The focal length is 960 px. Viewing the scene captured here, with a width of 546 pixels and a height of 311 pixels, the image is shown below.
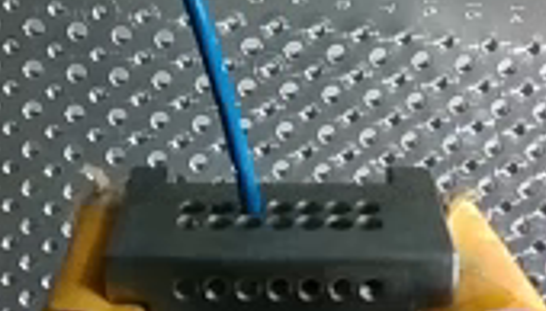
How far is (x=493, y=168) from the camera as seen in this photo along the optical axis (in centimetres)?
46.6

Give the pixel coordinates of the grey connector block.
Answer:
(281,229)

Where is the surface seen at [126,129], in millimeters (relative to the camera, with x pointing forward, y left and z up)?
(456, 69, 12)

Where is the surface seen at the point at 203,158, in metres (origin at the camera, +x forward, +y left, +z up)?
(0.463, 0.033, -0.001)

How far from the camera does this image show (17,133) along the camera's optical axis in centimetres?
45.7

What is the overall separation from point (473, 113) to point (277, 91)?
93 millimetres

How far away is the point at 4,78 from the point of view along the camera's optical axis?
1.464 feet

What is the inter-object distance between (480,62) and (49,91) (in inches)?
7.91

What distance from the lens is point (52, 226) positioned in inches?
18.66

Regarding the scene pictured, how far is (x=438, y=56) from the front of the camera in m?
0.445

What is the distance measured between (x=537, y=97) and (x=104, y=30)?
0.204m

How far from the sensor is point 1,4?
17.08 inches

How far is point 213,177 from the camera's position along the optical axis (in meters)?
0.465

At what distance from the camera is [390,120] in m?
0.459

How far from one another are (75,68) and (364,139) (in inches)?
5.53
